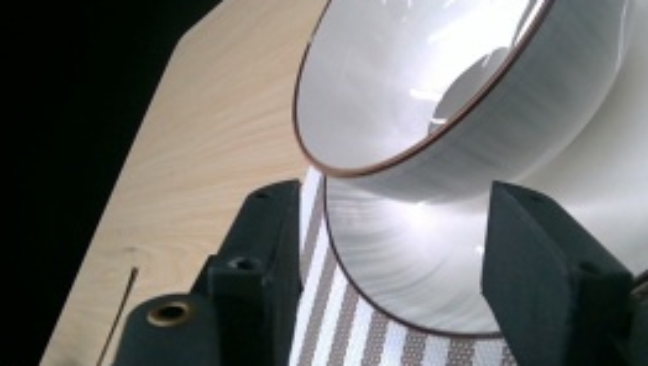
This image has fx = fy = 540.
Do you have the bowl in sight?
Answer:
yes
